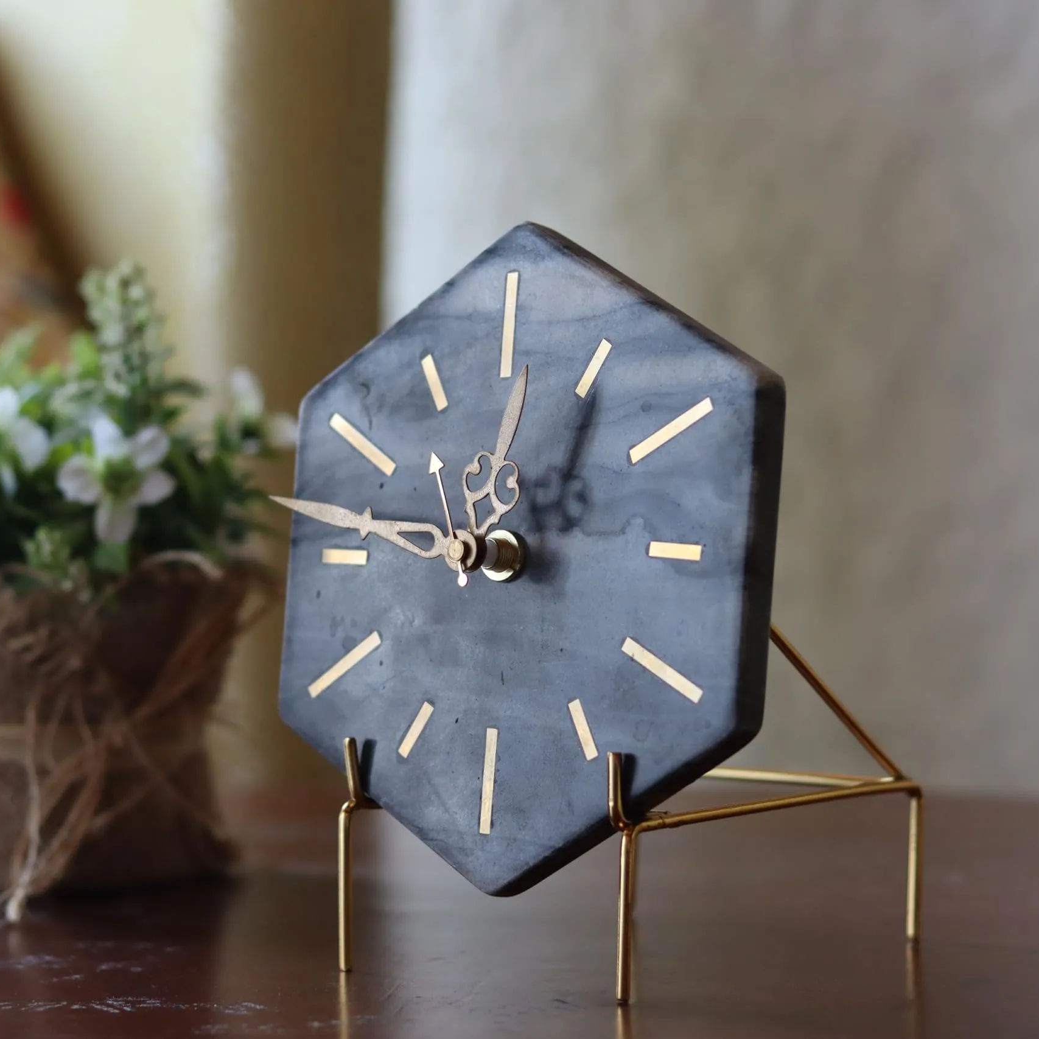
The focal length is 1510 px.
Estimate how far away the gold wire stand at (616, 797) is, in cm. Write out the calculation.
Edges: (338, 927), (923, 790)
Actual span ≈ 24.3 cm
Span in pixels = √((923 - 338)² + (927 - 790)²) = 601 px
Depth = focal length × actual span / span in pixels = 1510 × 24.3 / 601 = 61.1 cm
